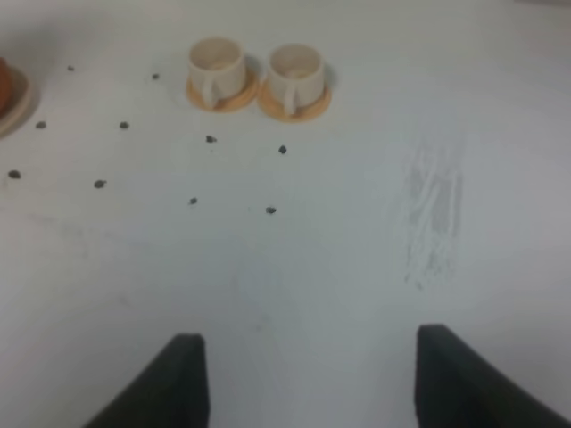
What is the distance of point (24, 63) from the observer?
23.08 inches

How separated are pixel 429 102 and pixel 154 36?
0.31 metres

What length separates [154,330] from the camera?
413 mm

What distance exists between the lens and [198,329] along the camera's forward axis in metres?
0.41

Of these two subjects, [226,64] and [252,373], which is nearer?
[252,373]

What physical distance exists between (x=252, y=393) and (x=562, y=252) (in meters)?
0.27

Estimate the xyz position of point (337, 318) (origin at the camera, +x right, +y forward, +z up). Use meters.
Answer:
(0.041, 0.415, -0.078)

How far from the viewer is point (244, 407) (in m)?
0.38

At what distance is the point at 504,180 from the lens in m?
0.48

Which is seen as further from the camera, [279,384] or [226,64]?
[226,64]

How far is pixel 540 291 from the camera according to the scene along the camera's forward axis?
16.71 inches

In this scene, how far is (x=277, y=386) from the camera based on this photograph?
0.39m

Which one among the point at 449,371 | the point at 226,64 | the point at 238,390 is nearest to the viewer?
the point at 449,371

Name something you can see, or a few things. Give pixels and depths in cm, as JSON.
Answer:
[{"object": "teacups", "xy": [217, 63], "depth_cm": 54.9}]

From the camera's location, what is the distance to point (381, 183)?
1.594 ft

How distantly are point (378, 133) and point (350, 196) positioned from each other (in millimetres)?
82

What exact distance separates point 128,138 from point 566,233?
40.2 centimetres

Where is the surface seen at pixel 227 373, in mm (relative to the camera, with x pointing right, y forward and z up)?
(-41, 393, -113)
